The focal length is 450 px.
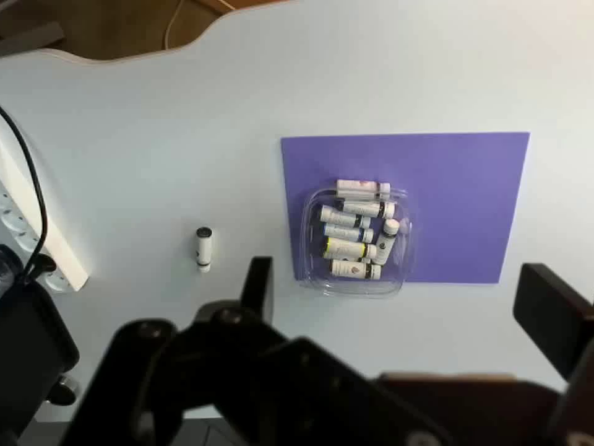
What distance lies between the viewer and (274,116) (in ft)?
2.005

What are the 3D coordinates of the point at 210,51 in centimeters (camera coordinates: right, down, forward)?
(-10.8, -21.4, 57.3)

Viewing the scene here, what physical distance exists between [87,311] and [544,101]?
841mm

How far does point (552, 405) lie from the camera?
3.45 inches

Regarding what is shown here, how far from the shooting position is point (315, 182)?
659mm

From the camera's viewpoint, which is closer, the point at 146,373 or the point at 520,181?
the point at 146,373

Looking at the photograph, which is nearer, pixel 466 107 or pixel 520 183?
pixel 466 107

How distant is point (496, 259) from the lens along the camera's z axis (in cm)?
70.4

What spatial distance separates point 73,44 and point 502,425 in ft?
4.994

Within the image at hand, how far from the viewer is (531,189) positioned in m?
0.630

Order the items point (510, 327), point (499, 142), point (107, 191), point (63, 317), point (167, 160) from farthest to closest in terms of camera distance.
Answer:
1. point (63, 317)
2. point (510, 327)
3. point (107, 191)
4. point (167, 160)
5. point (499, 142)

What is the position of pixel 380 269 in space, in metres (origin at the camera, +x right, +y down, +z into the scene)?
(0.128, 0.071, 0.693)

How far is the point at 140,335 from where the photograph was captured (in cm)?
10.5

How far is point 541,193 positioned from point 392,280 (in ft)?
0.827

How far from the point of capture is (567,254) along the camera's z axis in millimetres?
685

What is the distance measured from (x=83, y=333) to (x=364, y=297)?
57.0 cm

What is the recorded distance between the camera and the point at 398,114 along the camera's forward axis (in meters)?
0.589

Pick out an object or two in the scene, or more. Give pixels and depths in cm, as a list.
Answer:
- white power strip [6, 170]: 68.2 cm
- white table [440, 74]: 55.4 cm
- purple sheet [458, 204]: 65.5 cm
